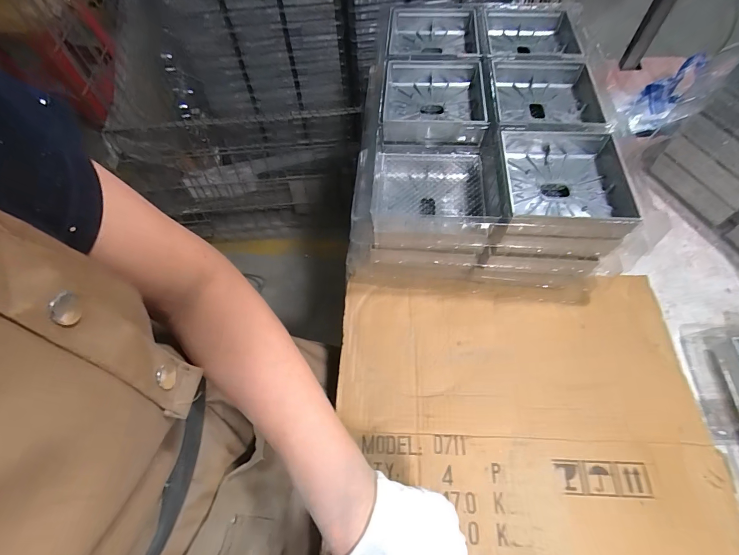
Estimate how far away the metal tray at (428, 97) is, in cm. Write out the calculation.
Edges: (382, 106), (485, 106)
Actual span ≈ 14.7 cm
Apparent span = 485 - 382 = 103 px
Focal length ≈ 360 px
Distance = focal length × actual span / apparent span = 360 × 14.7 / 103 = 51.4 cm
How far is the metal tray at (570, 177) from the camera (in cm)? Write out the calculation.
Edges: (506, 189), (633, 190)
Actual span ≈ 15.1 cm
Apparent span = √((633 - 506)² + (190 - 189)²) = 127 px
Distance = focal length × actual span / apparent span = 360 × 15.1 / 127 = 42.8 cm
